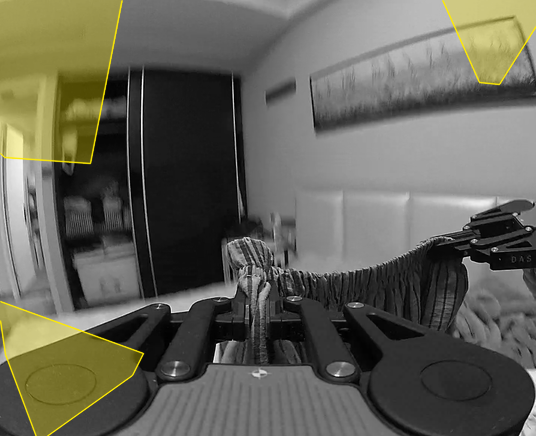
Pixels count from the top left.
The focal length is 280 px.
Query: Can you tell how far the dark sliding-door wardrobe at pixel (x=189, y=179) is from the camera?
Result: Close to 244 cm.
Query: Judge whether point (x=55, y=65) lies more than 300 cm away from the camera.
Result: no
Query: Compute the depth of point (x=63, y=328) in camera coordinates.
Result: 105 cm.
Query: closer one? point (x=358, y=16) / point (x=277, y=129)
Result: Point (x=358, y=16) is nearer.
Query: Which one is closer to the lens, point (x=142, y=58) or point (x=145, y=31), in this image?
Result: Looks like point (x=145, y=31).
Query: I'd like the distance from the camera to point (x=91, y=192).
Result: Somewhere near 231 cm.
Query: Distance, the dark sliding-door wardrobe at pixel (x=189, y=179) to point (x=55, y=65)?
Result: Around 175 cm, point to point.
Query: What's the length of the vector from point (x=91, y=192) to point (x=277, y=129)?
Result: It's about 181 cm.
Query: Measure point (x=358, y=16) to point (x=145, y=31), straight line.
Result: That's roughly 165 cm.
